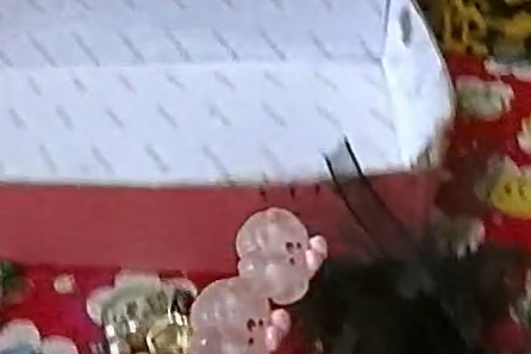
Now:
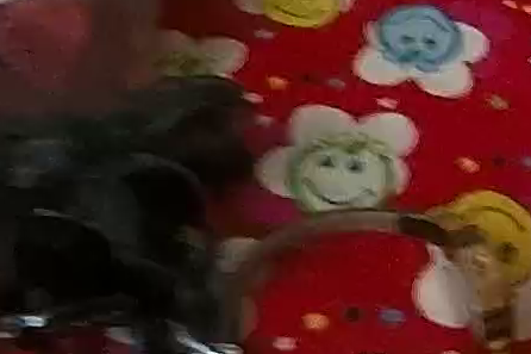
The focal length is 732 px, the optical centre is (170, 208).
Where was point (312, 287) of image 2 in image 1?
out of view
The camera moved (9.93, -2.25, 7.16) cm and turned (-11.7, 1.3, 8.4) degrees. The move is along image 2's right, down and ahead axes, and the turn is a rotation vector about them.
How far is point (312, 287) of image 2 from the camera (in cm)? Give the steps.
In image 1: out of view, so can't triangulate
Estimated depth ≈ 16.4 cm
